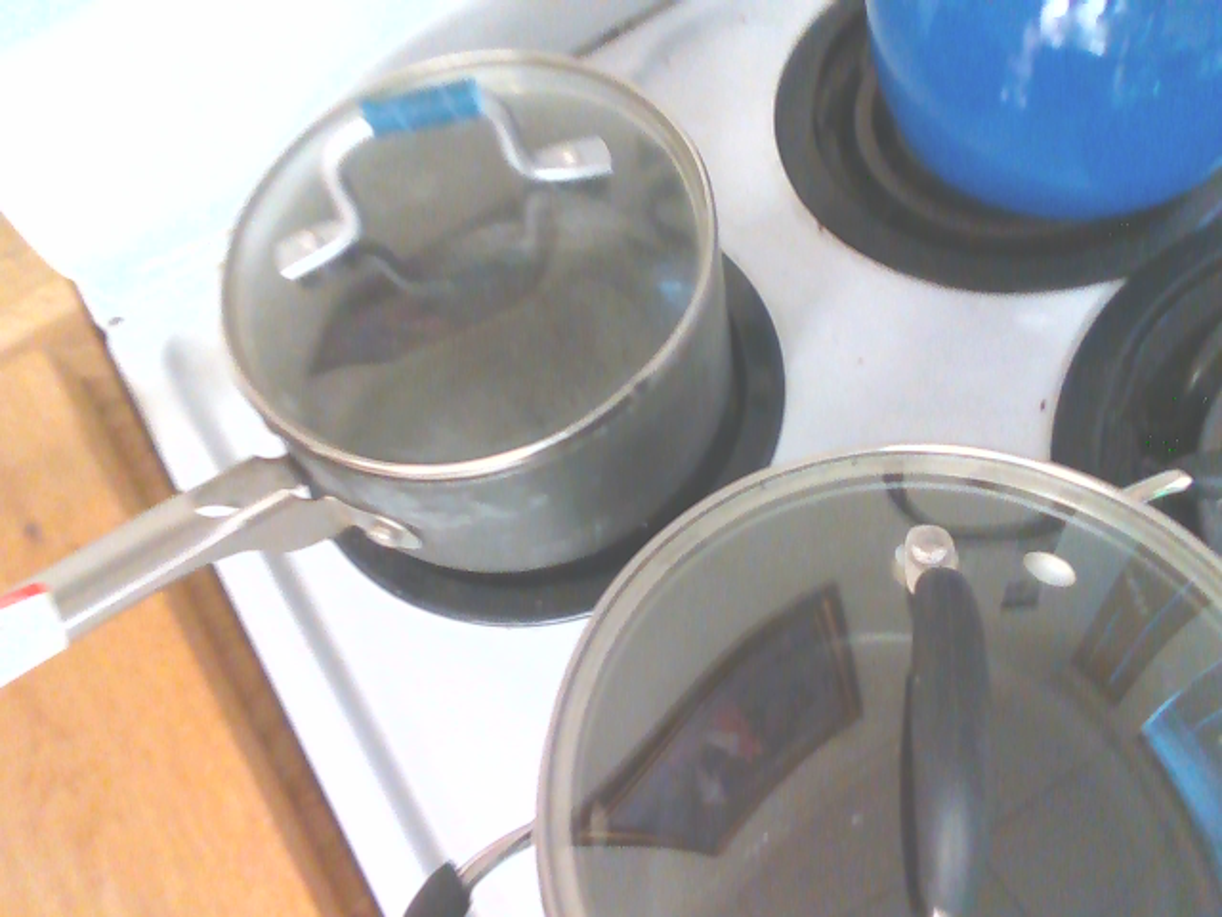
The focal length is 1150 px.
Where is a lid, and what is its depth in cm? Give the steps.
Location: (464, 266)
Edge pixels: (252, 392), (680, 135)
Size in the image = sqrt((680 - 252)^2 + (392 - 135)^2) = 499 px
True size: about 15.3 cm
Depth = focal length * true size / size in the image = 1150 * 15.3 / 499 = 35.3 cm
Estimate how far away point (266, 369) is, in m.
0.35
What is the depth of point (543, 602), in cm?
40.5
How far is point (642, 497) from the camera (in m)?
0.38
